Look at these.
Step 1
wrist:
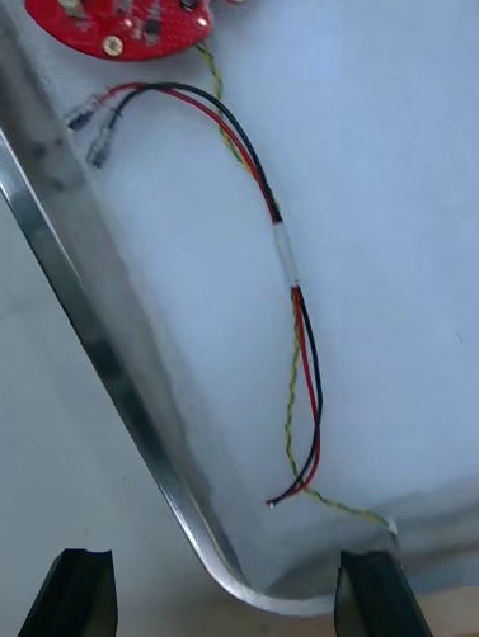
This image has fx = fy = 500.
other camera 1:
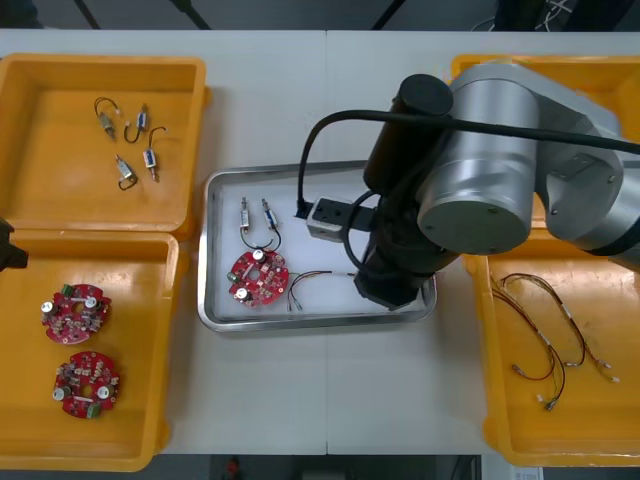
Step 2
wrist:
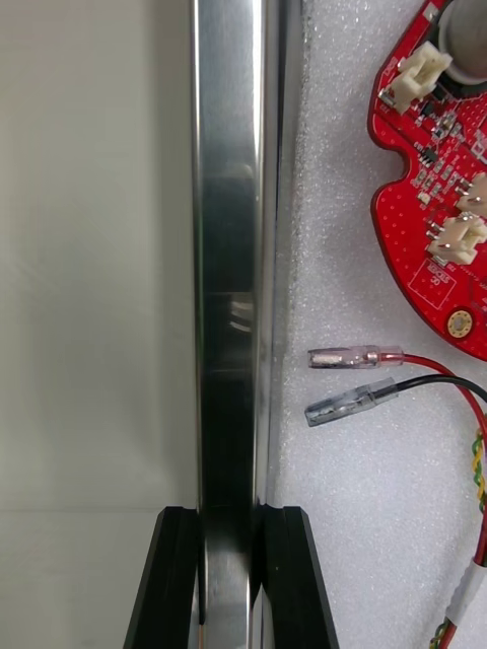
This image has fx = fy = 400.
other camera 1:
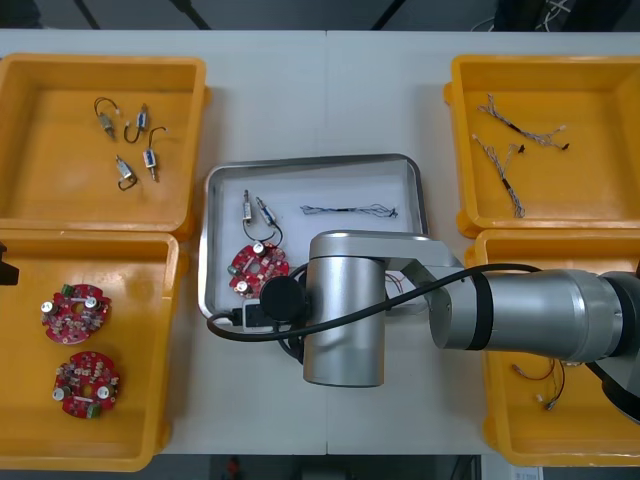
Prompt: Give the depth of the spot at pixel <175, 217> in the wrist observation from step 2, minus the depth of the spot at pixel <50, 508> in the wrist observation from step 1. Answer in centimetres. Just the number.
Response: -16.1

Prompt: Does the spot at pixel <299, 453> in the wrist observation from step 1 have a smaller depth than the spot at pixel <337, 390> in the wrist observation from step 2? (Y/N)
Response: N

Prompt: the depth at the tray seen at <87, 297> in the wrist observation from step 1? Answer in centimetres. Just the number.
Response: 18.1

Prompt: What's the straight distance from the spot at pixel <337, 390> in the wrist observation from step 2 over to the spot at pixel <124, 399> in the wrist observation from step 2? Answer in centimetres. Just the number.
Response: 5.3

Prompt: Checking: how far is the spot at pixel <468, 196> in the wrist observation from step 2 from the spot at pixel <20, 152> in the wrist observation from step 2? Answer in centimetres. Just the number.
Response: 8.8

